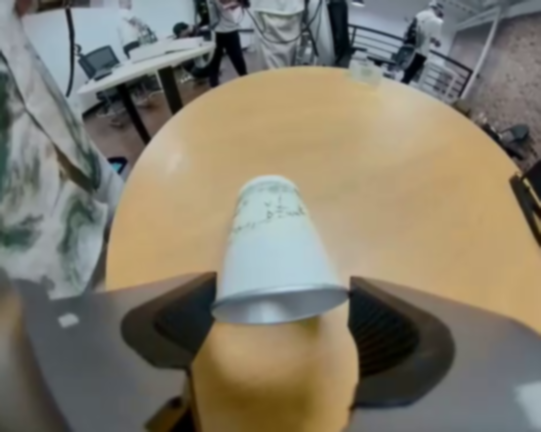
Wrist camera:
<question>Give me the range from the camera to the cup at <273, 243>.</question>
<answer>85 mm, roughly.</answer>
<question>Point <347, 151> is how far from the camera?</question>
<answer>Approximately 213 mm.</answer>
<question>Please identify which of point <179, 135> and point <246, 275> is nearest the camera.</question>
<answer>Point <246, 275>, it seems.</answer>
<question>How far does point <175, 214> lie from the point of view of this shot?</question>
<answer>Roughly 165 mm.</answer>
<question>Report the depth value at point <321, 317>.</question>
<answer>Maybe 121 mm.</answer>
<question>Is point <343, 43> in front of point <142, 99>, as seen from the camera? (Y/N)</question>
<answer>Y</answer>
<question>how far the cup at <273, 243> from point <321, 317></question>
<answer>I get 81 mm.</answer>
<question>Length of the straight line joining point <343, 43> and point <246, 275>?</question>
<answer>Roughly 1600 mm in a straight line.</answer>
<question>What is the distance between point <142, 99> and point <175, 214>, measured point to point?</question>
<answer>Approximately 2871 mm.</answer>
